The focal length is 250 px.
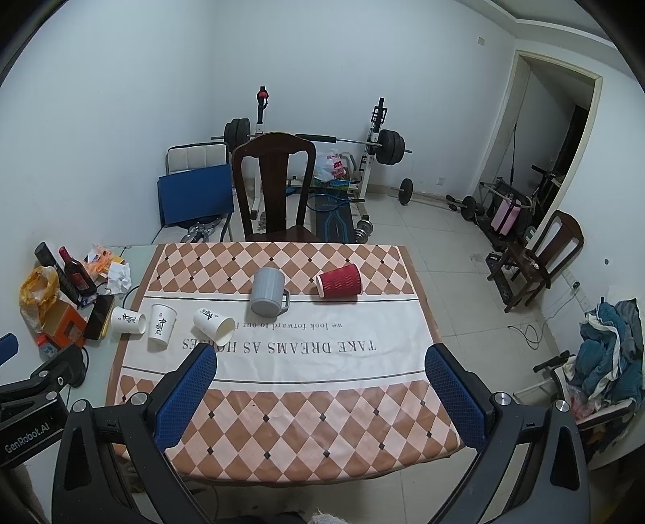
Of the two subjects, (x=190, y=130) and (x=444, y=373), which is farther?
(x=190, y=130)

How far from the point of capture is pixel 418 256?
1.962 meters

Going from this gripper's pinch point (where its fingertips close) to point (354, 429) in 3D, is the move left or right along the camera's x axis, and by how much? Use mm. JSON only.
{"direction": "right", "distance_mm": 70}

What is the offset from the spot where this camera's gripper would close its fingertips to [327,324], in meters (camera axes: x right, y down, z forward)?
(0.016, 0.091, 0.492)

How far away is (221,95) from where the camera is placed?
163.6 centimetres

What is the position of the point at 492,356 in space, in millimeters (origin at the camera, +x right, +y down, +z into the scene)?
(1194, 573, 1360)

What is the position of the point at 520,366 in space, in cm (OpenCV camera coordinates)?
(148.8, 68.7, 130.3)

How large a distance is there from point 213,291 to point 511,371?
188.7cm

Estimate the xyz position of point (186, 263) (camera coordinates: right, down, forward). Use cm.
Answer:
(-42.5, -3.4, 70.3)

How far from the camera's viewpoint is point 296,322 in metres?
0.615

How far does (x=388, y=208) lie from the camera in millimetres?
2442

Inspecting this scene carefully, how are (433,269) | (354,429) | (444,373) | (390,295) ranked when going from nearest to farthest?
(444,373)
(354,429)
(390,295)
(433,269)

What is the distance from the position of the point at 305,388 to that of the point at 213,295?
13.82 inches

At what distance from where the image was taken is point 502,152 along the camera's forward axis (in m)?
2.129

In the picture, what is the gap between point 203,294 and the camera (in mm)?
636

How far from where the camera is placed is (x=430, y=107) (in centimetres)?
185.8

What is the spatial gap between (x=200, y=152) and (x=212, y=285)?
99.1cm

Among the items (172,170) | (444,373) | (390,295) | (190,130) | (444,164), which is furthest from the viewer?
(444,164)

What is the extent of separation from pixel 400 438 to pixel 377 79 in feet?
8.036

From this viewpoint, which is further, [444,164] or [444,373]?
[444,164]

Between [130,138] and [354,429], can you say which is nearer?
[354,429]

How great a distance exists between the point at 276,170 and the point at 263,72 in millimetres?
1290

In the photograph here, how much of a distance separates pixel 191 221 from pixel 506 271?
2743 mm

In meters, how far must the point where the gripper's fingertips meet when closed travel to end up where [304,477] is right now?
0.434

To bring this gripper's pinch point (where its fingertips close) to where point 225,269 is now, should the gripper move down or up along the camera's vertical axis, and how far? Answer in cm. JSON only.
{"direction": "up", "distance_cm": 4.9}

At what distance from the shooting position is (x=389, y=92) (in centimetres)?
176.9

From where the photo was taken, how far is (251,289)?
60.4 cm
